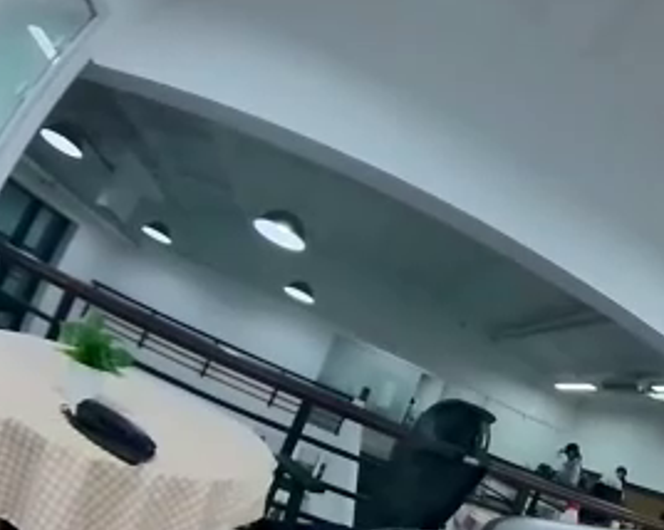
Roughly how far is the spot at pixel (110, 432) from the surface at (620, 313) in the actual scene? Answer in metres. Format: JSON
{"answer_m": 2.51}
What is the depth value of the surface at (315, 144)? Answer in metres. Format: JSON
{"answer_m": 2.01}
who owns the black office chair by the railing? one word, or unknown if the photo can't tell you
unknown
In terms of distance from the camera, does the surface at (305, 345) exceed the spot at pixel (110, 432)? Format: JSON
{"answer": true}
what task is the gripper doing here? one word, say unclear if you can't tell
unclear
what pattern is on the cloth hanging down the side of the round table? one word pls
checkered
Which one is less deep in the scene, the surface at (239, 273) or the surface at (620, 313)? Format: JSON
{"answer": "surface at (620, 313)"}
